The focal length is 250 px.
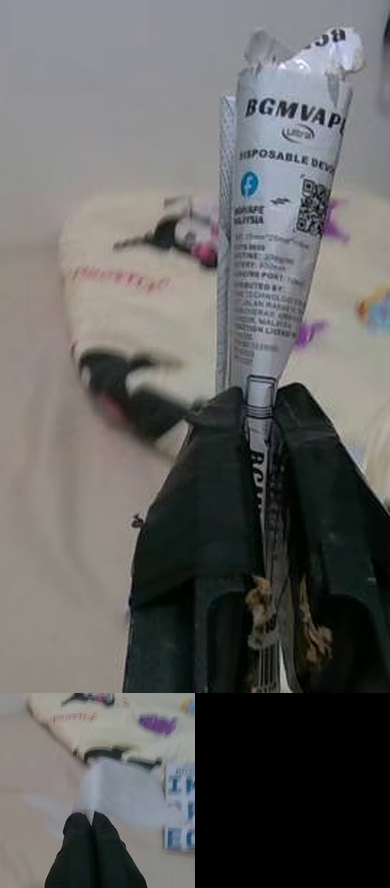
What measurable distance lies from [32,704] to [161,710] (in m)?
0.43

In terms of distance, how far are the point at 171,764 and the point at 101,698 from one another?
1.394 ft

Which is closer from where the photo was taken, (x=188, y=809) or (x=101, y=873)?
(x=101, y=873)

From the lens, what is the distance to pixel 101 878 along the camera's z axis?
0.07 metres

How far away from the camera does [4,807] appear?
55.6 cm

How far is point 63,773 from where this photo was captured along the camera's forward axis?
2.121ft

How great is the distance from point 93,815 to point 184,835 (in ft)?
1.43

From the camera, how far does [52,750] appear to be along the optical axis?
2.376ft

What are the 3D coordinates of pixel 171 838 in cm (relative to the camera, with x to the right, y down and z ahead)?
(13.9, 9.3, 49.4)

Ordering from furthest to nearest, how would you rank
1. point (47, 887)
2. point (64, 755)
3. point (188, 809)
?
point (64, 755) → point (188, 809) → point (47, 887)

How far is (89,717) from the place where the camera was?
0.77 meters

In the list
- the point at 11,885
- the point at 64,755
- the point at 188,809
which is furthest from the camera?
the point at 64,755

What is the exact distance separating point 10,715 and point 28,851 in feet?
1.95

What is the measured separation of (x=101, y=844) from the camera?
77mm

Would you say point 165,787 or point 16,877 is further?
point 165,787

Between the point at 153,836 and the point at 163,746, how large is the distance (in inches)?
8.46

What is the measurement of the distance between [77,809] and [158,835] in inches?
17.08

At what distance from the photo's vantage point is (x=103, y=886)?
0.216 feet

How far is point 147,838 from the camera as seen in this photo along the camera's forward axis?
1.655ft

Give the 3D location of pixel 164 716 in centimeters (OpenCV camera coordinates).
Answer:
(19.4, -21.9, 76.8)

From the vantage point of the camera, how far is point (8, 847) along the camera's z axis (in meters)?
0.48

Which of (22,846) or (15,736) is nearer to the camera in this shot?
(22,846)

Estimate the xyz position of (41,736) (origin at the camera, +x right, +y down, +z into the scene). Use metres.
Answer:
(-0.181, -0.174, 0.780)
